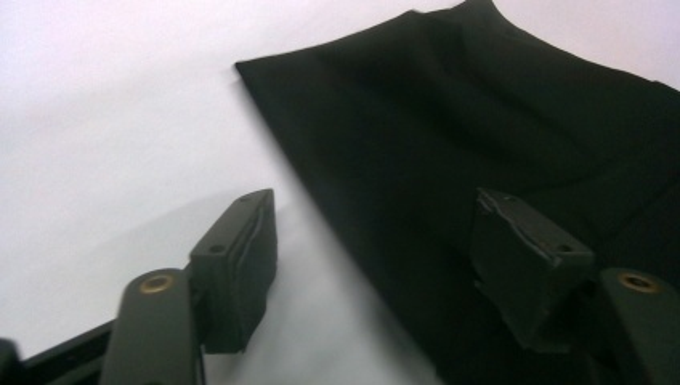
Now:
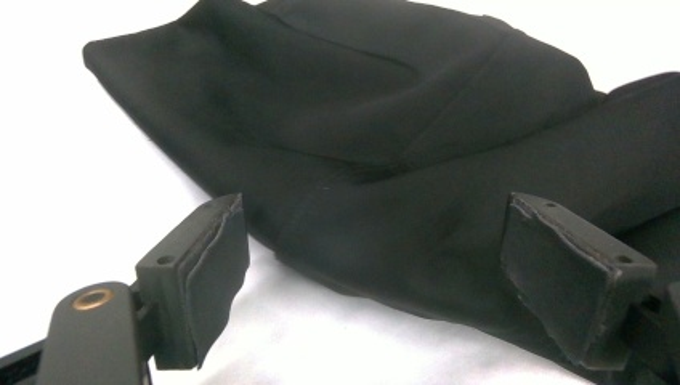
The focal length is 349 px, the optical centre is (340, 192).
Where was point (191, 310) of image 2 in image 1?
on the gripper
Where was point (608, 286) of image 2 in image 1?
on the gripper
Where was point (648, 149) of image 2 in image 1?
[626, 219]
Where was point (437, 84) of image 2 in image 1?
[377, 128]
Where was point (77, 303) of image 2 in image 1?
on the gripper
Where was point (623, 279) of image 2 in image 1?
on the gripper
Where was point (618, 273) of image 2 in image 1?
on the gripper
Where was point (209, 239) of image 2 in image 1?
on the gripper
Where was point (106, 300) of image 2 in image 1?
on the gripper
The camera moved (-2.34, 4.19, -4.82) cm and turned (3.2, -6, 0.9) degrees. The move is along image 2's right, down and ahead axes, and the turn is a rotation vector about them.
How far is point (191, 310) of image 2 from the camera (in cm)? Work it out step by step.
Match in image 1: it moves with the camera, so can't triangulate
Depth by eye ≈ 6.8 cm
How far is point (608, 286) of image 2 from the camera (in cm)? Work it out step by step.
Match in image 1: it moves with the camera, so can't triangulate
Depth by eye ≈ 6.5 cm
